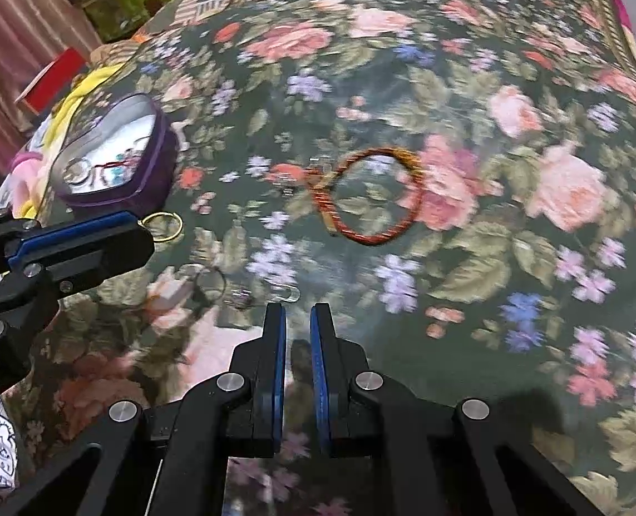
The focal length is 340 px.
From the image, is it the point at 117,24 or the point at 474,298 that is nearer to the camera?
the point at 474,298

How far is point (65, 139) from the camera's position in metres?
0.302

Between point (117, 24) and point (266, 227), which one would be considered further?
point (117, 24)

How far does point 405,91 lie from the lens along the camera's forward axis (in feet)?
0.611

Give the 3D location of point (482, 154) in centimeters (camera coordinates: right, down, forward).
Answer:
(9.3, -5.5, 17.0)

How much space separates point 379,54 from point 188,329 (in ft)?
0.655

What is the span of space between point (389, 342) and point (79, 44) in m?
1.970

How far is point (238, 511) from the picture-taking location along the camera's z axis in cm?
10.7

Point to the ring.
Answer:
(163, 227)

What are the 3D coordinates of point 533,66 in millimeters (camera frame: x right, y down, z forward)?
(146, -121, 168)

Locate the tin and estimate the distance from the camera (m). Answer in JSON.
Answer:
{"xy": [153, 163], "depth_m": 0.190}

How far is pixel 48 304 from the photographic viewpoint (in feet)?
0.282

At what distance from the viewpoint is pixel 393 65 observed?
0.620 ft

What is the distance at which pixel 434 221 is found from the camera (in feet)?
0.547

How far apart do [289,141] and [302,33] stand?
101 mm

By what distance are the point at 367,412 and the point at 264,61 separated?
0.231 m

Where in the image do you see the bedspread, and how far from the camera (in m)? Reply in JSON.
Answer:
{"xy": [497, 253], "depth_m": 0.136}

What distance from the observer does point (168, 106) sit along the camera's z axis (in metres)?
0.251

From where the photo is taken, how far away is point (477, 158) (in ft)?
0.561

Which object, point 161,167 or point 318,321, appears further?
point 161,167
